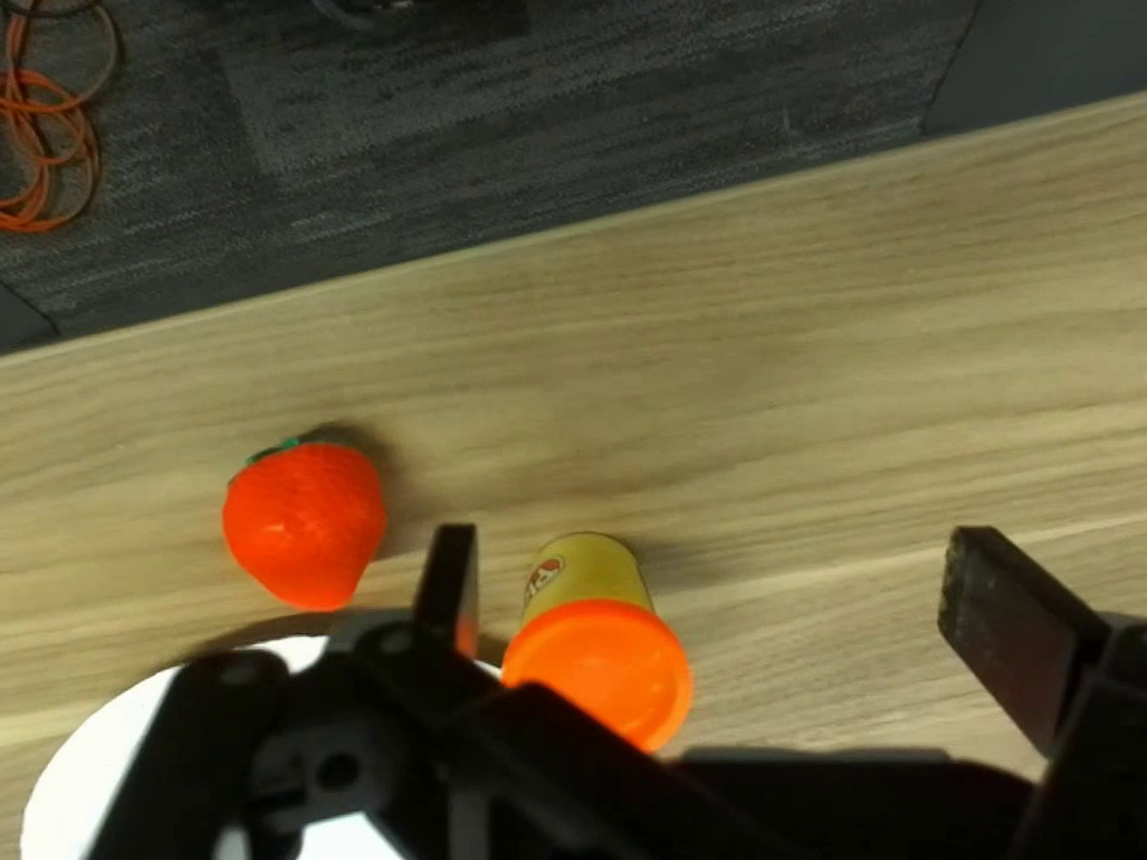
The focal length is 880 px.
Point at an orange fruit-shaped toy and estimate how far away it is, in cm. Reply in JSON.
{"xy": [302, 511], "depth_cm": 23.0}
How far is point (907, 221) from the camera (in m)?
0.244
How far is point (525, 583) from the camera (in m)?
0.287
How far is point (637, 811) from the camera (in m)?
0.078
